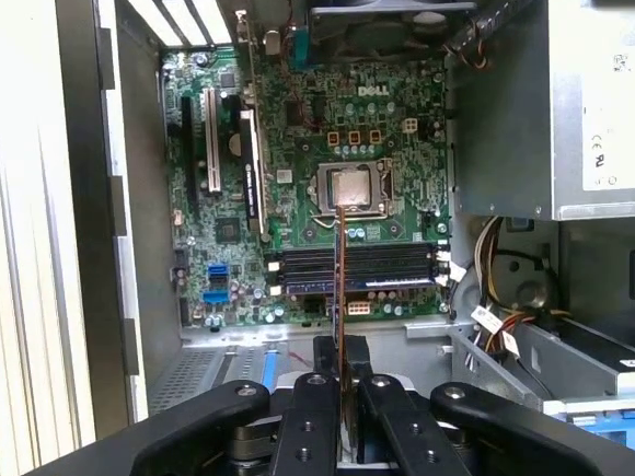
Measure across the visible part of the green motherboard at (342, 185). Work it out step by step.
Real size: about 24.6 cm
Edges: (170, 189), (447, 183)
Apparent size = sqrt((447 - 170)^2 + (189 - 183)^2) = 277 px
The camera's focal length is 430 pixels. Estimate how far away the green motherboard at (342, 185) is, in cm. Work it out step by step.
Depth = focal length * real size / apparent size = 430 * 24.6 / 277 = 38.2 cm
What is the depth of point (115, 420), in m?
0.235
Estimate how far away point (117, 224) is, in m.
0.231
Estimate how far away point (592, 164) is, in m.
0.243
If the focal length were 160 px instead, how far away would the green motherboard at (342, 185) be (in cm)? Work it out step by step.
Depth = focal length * real size / apparent size = 160 * 24.6 / 277 = 14.2 cm
